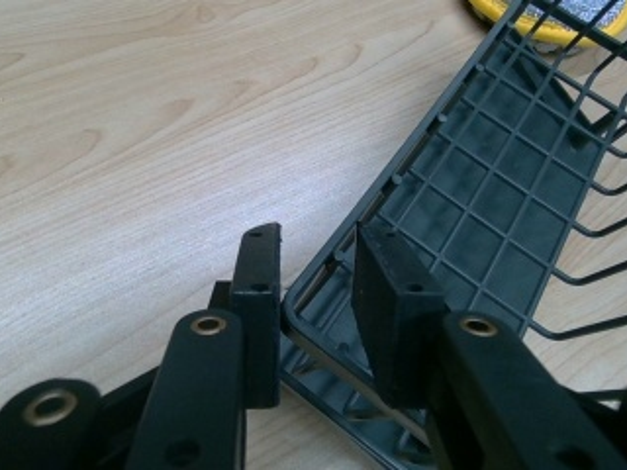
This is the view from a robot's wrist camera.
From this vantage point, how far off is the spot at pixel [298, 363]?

Looks like 143 mm.

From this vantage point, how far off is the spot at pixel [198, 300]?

Looks like 187 mm.

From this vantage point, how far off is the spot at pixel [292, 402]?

Looks like 180 mm.

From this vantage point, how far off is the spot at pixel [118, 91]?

Looks like 220 mm.

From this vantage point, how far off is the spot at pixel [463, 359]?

Looks like 66 mm.

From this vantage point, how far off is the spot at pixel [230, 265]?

Looks like 197 mm.

